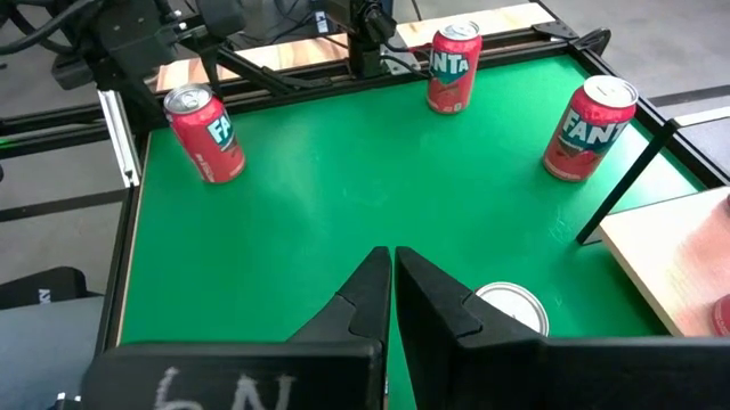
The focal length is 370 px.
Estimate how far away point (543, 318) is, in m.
0.258
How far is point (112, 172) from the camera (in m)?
1.667
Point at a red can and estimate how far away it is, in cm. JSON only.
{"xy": [457, 39], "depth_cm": 47.2}
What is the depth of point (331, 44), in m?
0.684
